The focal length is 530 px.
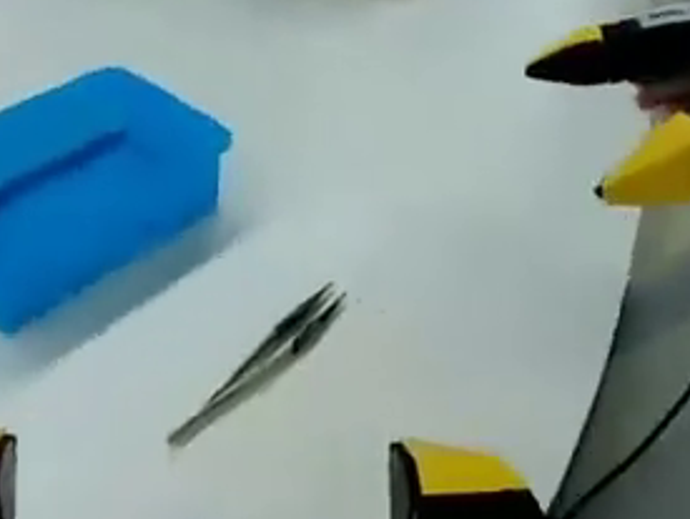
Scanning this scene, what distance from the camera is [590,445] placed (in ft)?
0.86

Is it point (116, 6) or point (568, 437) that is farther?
point (116, 6)

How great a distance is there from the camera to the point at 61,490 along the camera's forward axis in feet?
0.62

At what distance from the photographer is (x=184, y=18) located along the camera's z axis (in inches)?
19.74

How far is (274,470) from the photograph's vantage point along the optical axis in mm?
220

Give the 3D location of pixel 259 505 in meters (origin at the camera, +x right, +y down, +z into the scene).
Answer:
(-0.030, 0.105, 0.207)

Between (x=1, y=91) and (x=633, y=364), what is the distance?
525 mm

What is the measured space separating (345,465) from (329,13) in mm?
500

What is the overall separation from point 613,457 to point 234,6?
0.56 meters

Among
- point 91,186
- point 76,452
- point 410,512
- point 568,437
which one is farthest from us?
point 91,186

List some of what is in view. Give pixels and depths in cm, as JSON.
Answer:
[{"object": "tweezers", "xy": [262, 367], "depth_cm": 25.2}]

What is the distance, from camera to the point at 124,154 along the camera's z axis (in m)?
0.33

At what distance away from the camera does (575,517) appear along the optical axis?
23.1 cm

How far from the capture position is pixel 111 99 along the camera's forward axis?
328 mm

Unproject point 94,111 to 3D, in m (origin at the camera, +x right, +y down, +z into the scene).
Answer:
(-0.170, -0.100, 0.322)

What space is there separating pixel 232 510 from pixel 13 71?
416 mm

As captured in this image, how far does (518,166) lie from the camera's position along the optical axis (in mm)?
410

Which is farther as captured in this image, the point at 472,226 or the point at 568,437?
the point at 472,226
